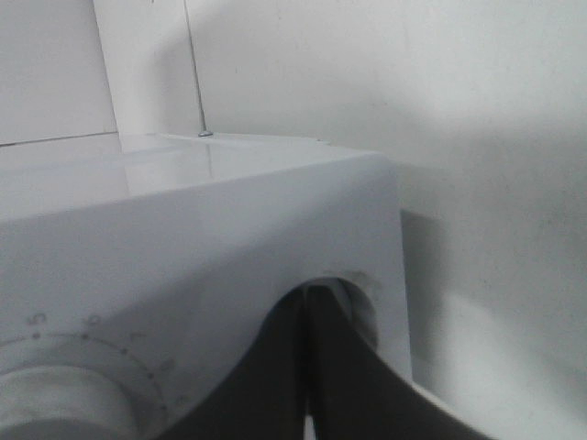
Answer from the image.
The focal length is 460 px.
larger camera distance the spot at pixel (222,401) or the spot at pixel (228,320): the spot at pixel (228,320)
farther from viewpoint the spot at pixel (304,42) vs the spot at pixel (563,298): the spot at pixel (304,42)
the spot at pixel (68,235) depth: 8.7 centimeters
